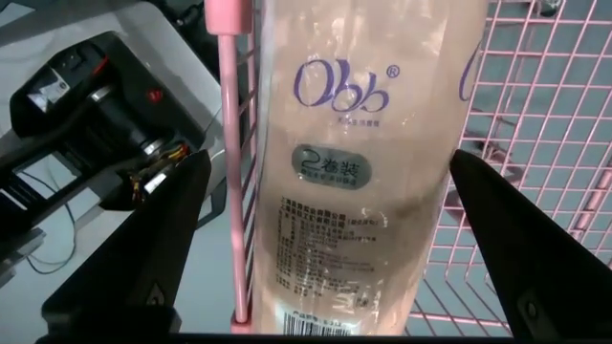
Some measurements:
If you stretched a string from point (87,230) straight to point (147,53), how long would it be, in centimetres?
Around 46.0 cm, point to point.
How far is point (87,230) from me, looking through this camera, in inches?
It's 29.6 in away.
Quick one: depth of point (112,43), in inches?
About 23.1 in.
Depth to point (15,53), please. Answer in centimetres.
59.6 cm.
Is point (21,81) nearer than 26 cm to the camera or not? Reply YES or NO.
NO
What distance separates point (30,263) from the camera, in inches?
Depth: 41.8 in.
